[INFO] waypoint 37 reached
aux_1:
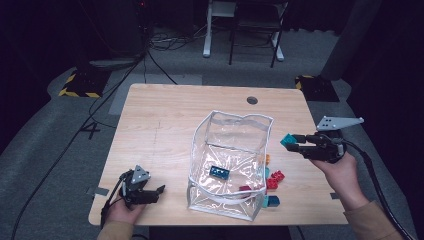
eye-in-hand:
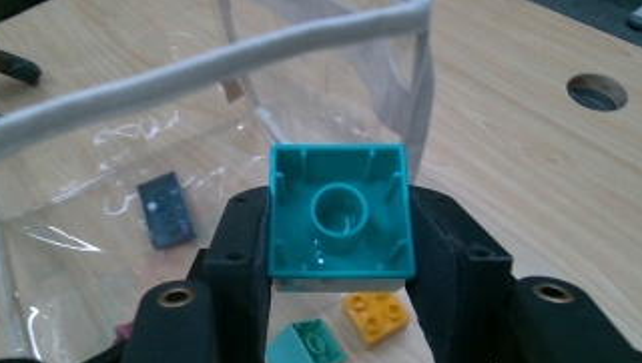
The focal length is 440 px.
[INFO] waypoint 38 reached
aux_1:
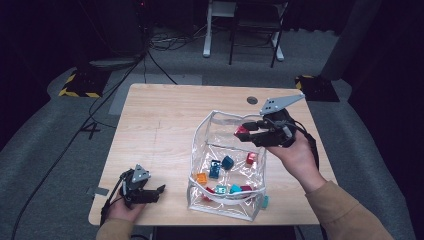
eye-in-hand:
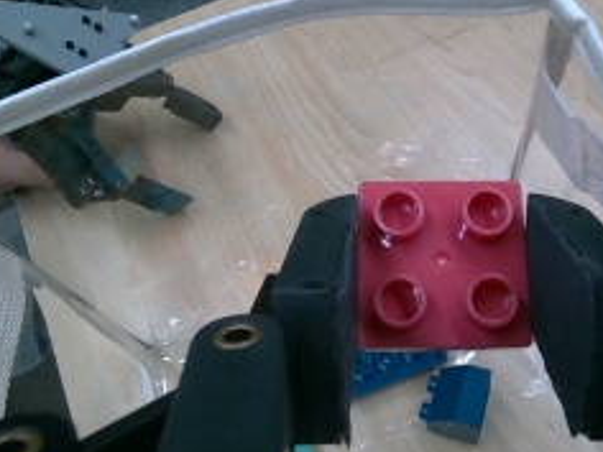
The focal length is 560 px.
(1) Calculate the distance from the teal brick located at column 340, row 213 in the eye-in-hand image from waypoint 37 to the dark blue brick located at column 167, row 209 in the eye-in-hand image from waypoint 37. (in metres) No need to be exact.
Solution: ~0.25 metres
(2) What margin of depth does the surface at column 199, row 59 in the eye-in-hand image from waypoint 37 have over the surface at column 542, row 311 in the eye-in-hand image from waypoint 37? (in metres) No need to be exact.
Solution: ~0.06 metres
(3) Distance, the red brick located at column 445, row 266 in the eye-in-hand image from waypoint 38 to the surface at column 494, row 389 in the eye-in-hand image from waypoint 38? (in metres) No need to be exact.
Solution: ~0.24 metres
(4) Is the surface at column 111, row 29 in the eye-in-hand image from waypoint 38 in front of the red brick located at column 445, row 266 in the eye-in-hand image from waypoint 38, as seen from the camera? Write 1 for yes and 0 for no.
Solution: 0
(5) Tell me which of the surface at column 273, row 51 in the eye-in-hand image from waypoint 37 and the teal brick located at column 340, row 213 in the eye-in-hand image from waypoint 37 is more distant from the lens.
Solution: the surface at column 273, row 51 in the eye-in-hand image from waypoint 37
